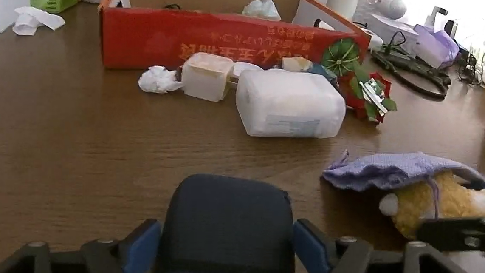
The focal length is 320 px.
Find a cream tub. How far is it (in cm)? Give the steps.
Pixel: (209, 75)
Edge pixels: (181, 69), (227, 81)
Apparent size = √((227 − 181)² + (81 − 69)²) = 48 px
True size ≈ 4.5 cm
Distance = focal length × true size ÷ apparent size = 320 × 4.5 ÷ 48 = 30.0 cm
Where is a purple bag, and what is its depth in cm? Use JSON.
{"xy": [393, 175], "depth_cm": 18.6}
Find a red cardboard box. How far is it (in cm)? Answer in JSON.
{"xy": [224, 45], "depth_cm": 33.5}
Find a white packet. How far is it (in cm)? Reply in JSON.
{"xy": [289, 111], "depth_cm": 25.4}
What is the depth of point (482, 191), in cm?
17.1
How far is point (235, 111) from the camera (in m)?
0.298
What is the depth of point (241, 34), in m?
0.328
